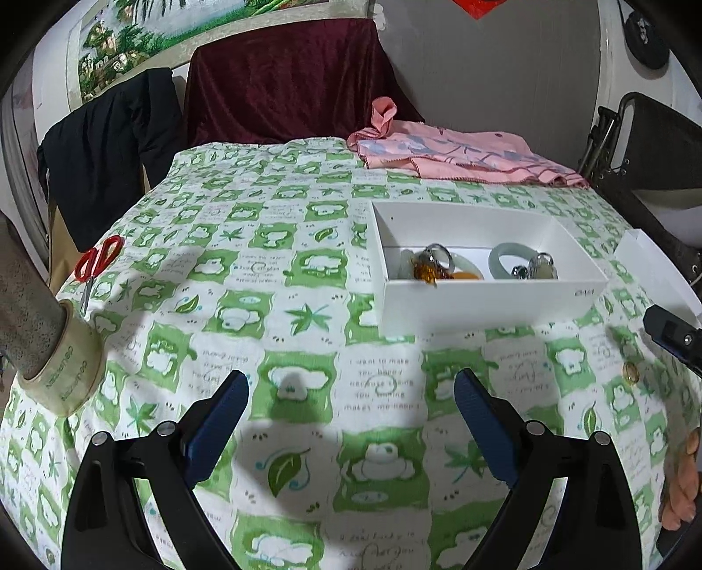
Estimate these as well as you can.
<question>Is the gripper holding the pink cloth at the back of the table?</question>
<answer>No, the pink cloth is lying on the table, away from the gripper.</answer>
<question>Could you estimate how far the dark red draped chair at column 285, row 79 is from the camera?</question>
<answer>40.2 cm</answer>
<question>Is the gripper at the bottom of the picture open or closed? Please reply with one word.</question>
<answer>Open</answer>
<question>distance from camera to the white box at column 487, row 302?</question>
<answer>14.6 cm</answer>
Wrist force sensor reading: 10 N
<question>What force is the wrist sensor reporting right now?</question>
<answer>The wrist force sensor is reporting 10 N.</answer>
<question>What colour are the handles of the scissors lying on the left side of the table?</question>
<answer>Red</answer>
